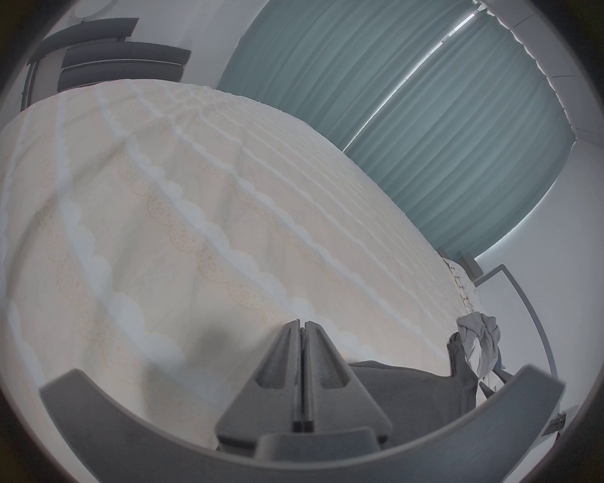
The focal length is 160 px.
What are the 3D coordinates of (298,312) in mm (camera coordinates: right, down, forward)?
(-2, 54, 117)

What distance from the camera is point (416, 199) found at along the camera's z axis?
4.051 feet

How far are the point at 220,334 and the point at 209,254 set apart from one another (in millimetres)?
53

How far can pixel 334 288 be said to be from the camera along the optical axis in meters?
0.155

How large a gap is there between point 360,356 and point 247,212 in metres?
0.168

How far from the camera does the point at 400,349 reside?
0.155m

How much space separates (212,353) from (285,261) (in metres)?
0.089

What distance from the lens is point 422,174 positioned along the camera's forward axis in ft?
3.686

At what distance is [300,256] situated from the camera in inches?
6.08

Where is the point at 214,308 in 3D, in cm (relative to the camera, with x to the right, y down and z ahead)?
(-5.2, 4.0, 8.6)

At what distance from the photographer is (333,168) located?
0.456m

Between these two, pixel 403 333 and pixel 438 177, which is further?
pixel 438 177

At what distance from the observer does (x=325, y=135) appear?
1.263 m

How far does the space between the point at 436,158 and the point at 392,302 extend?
149.8cm

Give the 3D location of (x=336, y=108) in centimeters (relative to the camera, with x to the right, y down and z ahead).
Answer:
(29.4, -112.4, 112.7)

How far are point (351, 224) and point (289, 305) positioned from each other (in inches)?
7.64

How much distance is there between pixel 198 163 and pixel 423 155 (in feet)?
5.154

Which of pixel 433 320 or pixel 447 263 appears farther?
pixel 447 263

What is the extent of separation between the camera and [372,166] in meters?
1.251

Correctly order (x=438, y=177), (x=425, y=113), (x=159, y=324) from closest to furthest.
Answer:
(x=159, y=324), (x=425, y=113), (x=438, y=177)

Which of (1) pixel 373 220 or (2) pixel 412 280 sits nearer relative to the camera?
(2) pixel 412 280

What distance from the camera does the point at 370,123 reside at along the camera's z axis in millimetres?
1092

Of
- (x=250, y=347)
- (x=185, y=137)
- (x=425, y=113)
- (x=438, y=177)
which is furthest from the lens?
(x=438, y=177)
